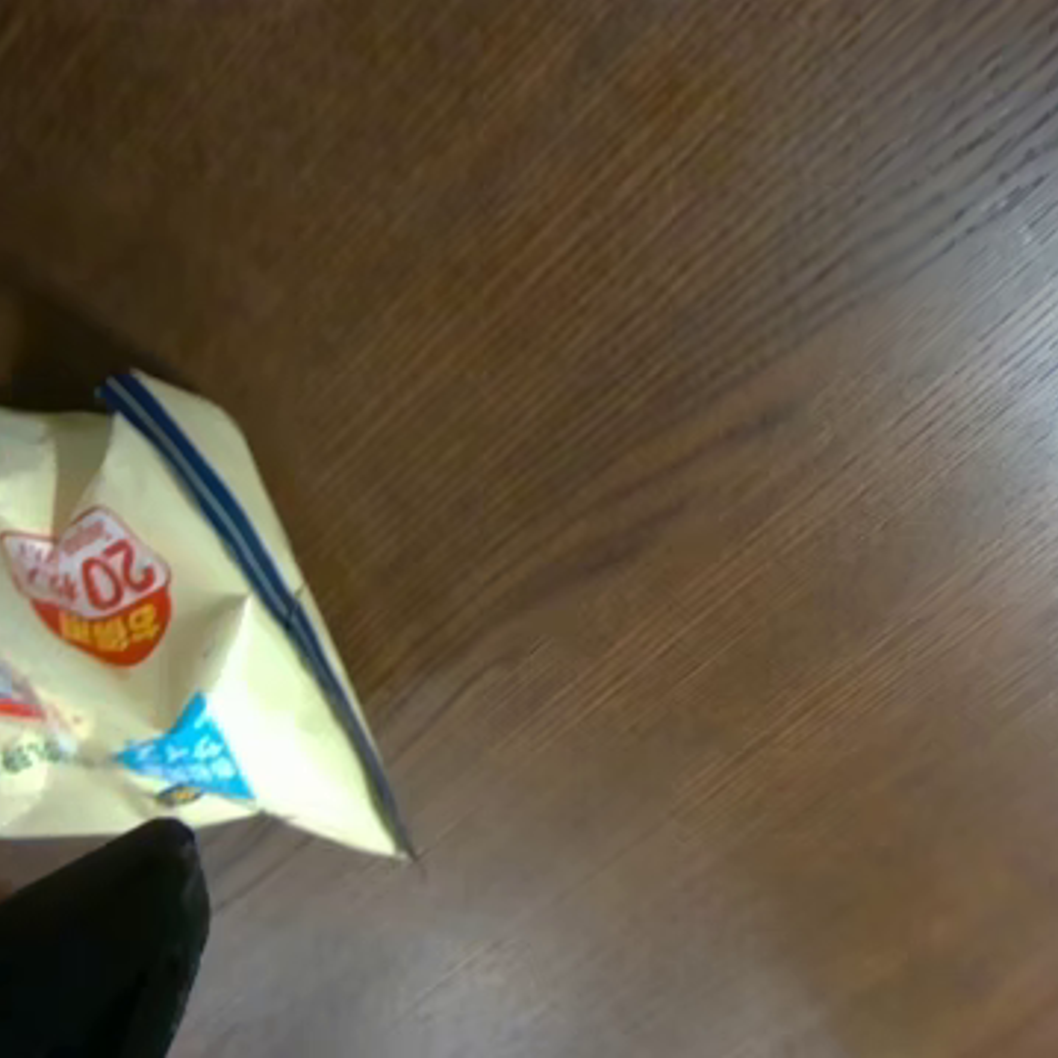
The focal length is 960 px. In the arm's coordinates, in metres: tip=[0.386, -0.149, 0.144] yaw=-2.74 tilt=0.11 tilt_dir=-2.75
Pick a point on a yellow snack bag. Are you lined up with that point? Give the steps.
Yellow snack bag: pixel (33, 661)
Where the gripper would land: (597, 410)
Gap right in the picture ≈ -0.118 m
Gap up in the picture ≈ -0.034 m
Picture right, in the arm's axes = (cos(yaw), sin(yaw)) = (cos(-2.74), sin(-2.74)) = (-0.920, -0.391)
Picture up, in the arm's axes = (-sin(yaw), cos(yaw)) = (0.391, -0.920)
Move = gap right × picture right + gap up × picture up = -0.118 × (-0.920, -0.391) + (-0.034) × (0.391, -0.920) = (0.095, 0.077) m
Goal = tip + move = (0.386, -0.149) + (0.095, 0.077) = (0.481, -0.072) m
Distance to move = √(0.095² + 0.077²) = 0.122 m
Lined up (within 0.02 m)? 0.122 ≥ 0.02, so no
